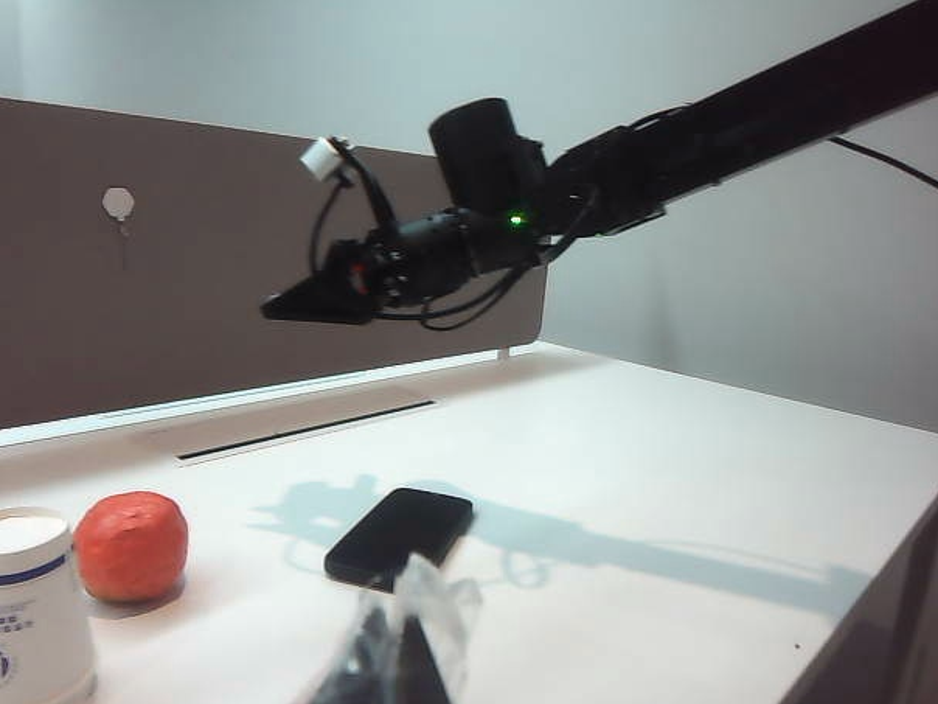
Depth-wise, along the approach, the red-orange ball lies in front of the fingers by 0.268 m.
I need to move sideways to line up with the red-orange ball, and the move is 0.203 m to the left.
